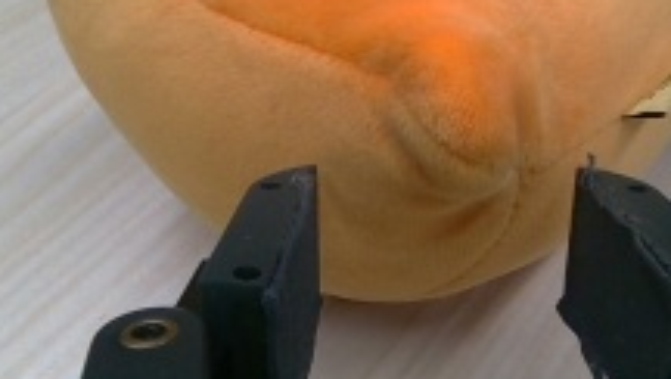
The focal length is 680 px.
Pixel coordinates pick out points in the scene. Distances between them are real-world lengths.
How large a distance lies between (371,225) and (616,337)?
0.138 feet

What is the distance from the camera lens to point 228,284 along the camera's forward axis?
73 millimetres

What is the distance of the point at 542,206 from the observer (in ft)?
0.374

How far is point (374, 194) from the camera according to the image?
111mm

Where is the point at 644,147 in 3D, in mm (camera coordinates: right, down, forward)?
(61, -8, 128)

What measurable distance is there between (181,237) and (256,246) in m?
0.115

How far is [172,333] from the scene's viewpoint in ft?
0.231

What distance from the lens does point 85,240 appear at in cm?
19.3

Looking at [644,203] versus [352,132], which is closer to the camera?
[644,203]

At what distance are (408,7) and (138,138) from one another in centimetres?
6.2

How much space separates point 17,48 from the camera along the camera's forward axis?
9.77 inches

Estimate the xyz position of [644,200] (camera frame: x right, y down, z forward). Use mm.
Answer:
(43, 1, 90)

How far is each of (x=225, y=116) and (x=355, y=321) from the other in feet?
0.227

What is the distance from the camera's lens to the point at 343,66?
114 mm

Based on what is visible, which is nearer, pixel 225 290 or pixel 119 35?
pixel 225 290

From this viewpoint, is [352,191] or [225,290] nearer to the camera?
[225,290]

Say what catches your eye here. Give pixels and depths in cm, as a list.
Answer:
- plush toy [380, 20]: 11.2 cm

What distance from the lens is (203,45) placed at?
125 mm
